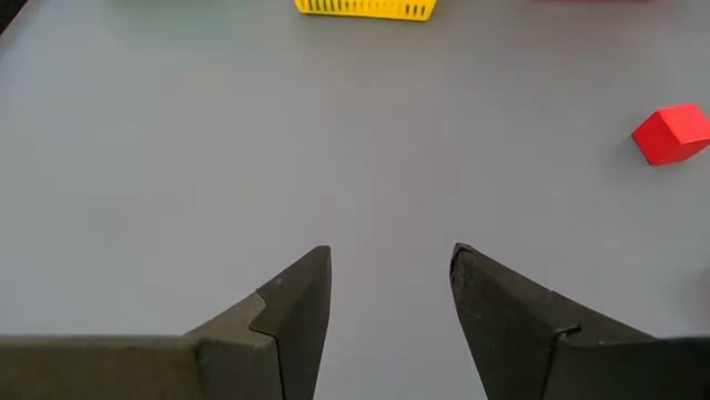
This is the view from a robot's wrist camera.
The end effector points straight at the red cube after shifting 8.0 inches right and 0.7 inches up.
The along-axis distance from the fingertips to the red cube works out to 5.8 inches.
